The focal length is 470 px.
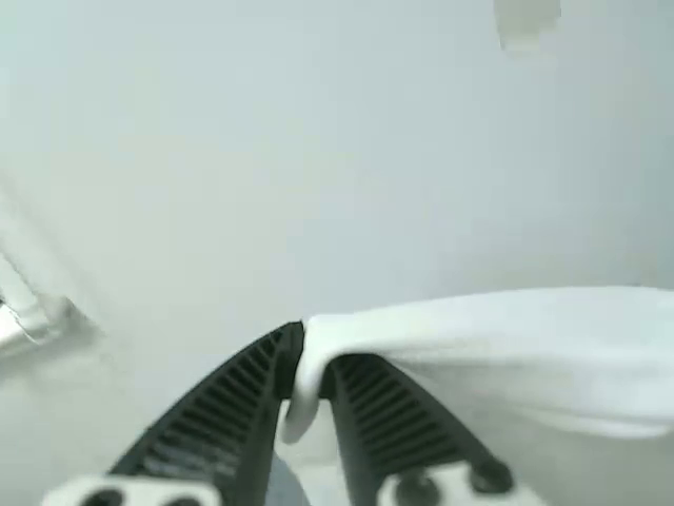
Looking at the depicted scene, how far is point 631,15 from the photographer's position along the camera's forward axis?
472mm

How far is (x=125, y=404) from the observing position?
0.606 m

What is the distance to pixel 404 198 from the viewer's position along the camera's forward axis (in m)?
0.529

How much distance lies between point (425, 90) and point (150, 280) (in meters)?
0.364

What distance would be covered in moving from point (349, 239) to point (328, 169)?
8.5 centimetres

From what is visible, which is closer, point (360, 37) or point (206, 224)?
point (360, 37)

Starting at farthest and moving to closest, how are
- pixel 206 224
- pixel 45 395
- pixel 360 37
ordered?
pixel 45 395, pixel 206 224, pixel 360 37

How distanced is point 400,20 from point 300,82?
0.113 m

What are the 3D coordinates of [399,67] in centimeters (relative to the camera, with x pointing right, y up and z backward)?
(6.4, 18.5, -47.6)

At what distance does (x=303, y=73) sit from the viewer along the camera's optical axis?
0.469m

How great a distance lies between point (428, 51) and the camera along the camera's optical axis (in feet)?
1.550

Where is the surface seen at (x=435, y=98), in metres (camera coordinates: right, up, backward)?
(0.103, 0.159, -0.490)

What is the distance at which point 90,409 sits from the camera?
1.990 ft

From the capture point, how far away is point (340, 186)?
51.6 cm

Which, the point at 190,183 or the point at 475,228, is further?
the point at 475,228

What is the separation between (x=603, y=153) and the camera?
1.735ft

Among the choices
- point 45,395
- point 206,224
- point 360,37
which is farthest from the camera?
point 45,395

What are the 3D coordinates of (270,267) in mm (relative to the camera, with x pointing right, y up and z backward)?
(-75, -16, -545)

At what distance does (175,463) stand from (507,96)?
0.502 meters

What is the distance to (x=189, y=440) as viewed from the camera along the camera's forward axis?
0.088m

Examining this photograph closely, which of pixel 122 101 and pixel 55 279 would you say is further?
pixel 55 279

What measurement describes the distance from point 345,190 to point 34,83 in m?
0.319

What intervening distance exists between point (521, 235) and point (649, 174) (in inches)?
6.10
